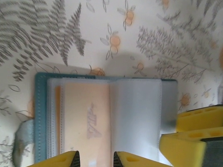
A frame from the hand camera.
Tell me the along-axis distance from the gripper's tips to the card holder at [85, 120].
(A) 0.035 m
(B) 0.131 m
(C) 0.084 m
(D) 0.054 m
D

distance left right from fingers to the card holder at [85, 120]?
Left by 0.010 m.

